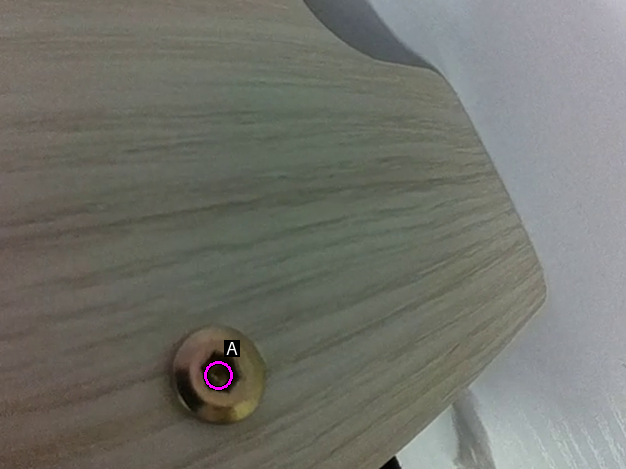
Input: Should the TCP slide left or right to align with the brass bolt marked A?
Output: Left.
